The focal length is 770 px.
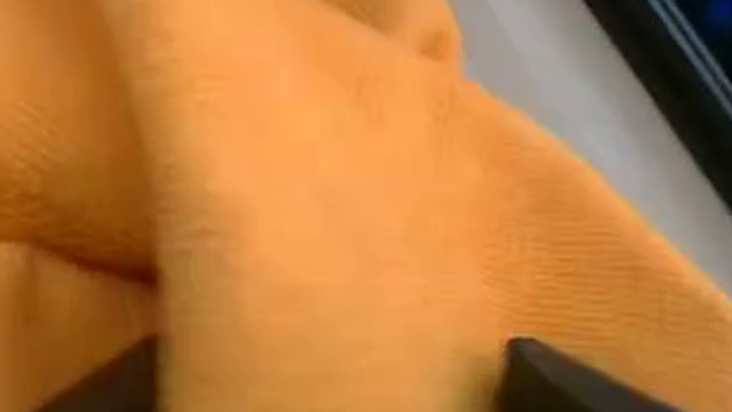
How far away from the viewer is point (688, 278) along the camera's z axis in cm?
11.3

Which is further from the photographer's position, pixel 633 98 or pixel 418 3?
pixel 633 98

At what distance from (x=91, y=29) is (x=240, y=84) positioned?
0.089 feet

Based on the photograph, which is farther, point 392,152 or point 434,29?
point 434,29

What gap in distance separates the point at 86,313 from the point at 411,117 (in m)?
0.06

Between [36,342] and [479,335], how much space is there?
0.06 m

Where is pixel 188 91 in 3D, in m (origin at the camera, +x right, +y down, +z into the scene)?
(-0.021, -0.013, 0.089)

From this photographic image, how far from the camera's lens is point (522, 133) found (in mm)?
119

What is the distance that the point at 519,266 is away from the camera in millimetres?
112

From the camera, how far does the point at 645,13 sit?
0.31m

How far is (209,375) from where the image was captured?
0.08m

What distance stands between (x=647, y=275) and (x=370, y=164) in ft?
0.14

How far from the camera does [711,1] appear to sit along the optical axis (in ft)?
7.03

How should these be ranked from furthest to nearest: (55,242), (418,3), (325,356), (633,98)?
(633,98) > (418,3) > (55,242) > (325,356)

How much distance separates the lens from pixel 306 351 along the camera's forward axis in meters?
0.08

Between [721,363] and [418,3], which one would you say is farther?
[418,3]

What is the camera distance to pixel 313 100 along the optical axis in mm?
105

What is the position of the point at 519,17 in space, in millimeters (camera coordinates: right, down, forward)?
(52, -65, 274)

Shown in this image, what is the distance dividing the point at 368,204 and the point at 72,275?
4.3cm

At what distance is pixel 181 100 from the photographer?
3.46 inches

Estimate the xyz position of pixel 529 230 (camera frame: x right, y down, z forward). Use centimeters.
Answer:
(2.3, 0.4, 11.4)

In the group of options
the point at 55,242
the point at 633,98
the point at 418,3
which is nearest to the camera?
the point at 55,242

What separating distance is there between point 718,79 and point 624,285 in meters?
0.23
